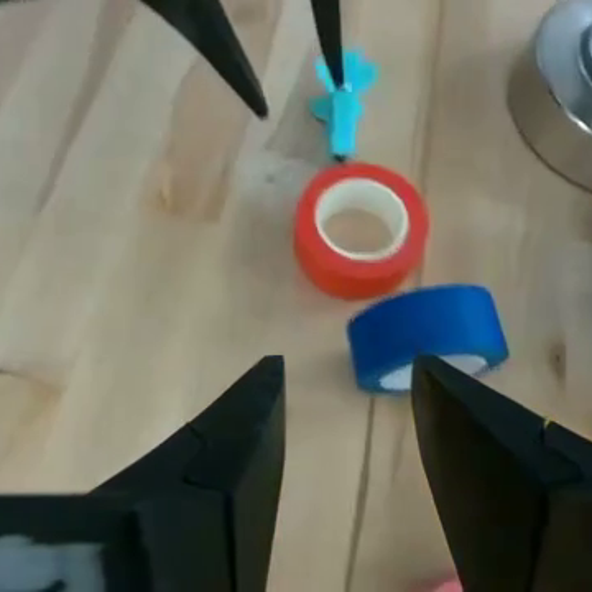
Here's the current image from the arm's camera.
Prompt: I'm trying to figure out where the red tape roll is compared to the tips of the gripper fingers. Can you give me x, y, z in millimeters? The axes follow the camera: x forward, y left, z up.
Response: (127, -9, 28)

